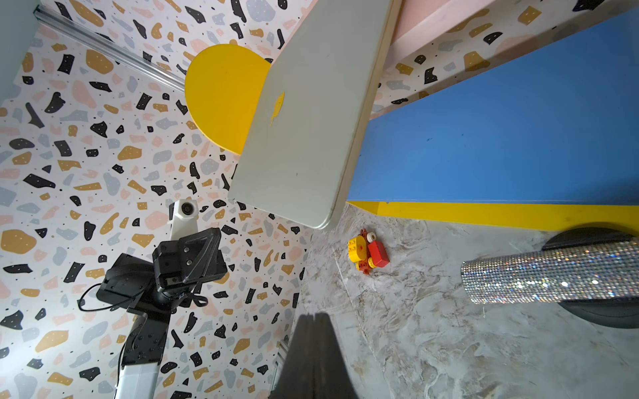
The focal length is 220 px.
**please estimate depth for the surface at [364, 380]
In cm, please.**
52.8 cm

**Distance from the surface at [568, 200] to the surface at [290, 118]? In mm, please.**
297 mm

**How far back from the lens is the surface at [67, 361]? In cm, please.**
59.6 cm

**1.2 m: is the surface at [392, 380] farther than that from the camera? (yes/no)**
No

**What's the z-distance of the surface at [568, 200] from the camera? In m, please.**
0.234 m

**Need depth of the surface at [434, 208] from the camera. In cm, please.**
50.3 cm

